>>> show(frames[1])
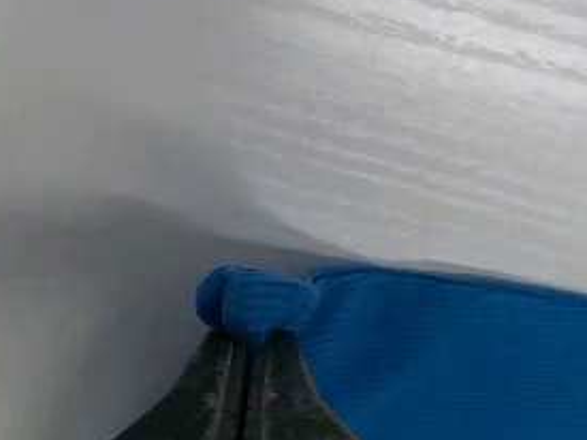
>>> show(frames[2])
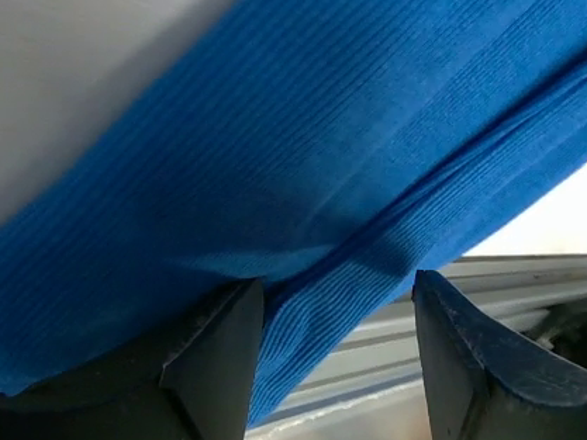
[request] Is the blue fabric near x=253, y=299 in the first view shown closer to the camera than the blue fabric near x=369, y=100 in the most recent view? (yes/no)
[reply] No.
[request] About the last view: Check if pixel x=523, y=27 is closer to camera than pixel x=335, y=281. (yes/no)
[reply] Yes.
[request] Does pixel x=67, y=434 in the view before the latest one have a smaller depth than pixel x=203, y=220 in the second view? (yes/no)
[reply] No.
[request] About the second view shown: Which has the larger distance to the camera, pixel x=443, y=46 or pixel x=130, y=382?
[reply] Pixel x=443, y=46.
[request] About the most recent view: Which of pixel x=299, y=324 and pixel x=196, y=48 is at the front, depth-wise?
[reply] Pixel x=196, y=48.
